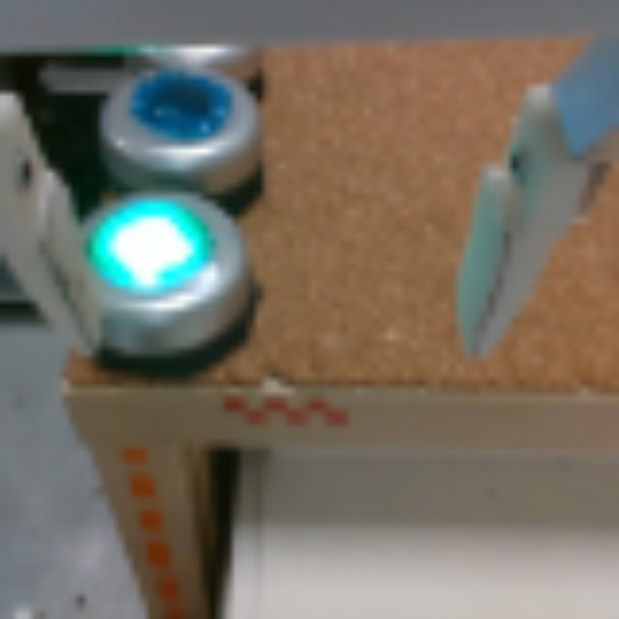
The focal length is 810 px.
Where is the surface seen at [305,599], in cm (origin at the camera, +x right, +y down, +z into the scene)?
(-0.2, 12.8, 35.8)

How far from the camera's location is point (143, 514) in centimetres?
37.4

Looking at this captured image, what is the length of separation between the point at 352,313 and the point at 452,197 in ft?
0.279

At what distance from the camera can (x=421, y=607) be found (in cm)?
35.6

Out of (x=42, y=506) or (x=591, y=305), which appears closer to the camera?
(x=591, y=305)

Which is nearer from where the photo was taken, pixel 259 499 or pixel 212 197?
pixel 212 197

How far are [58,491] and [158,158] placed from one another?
52.2cm

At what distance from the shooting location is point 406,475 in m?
0.398

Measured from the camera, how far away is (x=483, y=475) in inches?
15.69

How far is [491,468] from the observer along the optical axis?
401mm

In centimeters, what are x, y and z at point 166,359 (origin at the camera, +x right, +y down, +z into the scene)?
(-5.2, 1.9, 29.8)

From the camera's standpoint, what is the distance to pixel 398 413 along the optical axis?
1.028ft

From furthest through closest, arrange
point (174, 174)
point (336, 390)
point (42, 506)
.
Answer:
point (42, 506)
point (174, 174)
point (336, 390)

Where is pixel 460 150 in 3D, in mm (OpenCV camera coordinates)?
(73, -77, 395)

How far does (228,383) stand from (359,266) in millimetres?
79

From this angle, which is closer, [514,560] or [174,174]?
[174,174]

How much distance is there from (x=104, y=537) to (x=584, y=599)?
491 mm

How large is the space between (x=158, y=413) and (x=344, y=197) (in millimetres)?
132

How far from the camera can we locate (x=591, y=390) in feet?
1.006

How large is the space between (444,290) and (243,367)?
9.0cm

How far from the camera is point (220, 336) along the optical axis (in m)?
0.302

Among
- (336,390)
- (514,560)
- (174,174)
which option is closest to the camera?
(336,390)

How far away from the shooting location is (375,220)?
1.192 ft
